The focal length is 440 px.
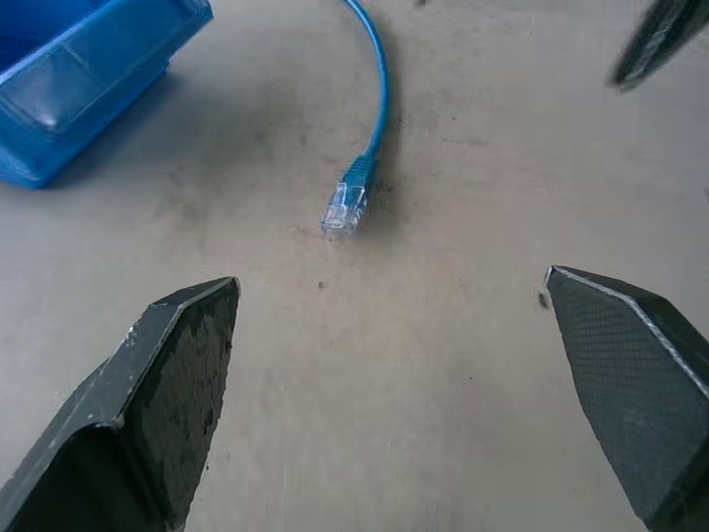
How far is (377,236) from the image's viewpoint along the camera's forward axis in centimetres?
15.7

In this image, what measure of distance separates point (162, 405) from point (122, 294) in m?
0.092

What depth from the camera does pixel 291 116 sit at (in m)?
0.200

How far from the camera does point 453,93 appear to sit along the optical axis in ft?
0.690

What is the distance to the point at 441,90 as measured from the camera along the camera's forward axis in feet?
0.696

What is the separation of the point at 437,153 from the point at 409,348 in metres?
0.092

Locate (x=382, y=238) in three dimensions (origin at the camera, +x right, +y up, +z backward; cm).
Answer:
(1.0, 1.0, -15.6)

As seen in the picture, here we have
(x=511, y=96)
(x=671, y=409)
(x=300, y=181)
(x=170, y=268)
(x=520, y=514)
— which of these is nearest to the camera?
(x=671, y=409)

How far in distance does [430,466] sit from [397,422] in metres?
0.013

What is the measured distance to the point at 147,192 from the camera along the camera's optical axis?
17.1cm

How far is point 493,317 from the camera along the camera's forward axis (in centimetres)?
13.6

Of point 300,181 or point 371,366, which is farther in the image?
point 300,181

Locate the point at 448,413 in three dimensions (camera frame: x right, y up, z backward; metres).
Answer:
(0.025, -0.040, -0.118)

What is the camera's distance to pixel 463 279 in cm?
14.5

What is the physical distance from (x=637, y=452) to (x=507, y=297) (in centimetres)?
7.3

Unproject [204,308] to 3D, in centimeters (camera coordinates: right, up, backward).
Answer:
(-2.7, -0.8, -7.9)

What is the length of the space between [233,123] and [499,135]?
11.8cm

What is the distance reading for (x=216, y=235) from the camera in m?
0.158

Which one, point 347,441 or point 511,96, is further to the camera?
point 511,96

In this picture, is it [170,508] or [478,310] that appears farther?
[478,310]

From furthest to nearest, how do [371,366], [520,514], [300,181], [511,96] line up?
1. [511,96]
2. [300,181]
3. [371,366]
4. [520,514]

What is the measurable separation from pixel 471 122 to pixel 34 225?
182 mm

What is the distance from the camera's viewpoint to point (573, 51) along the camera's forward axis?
231mm
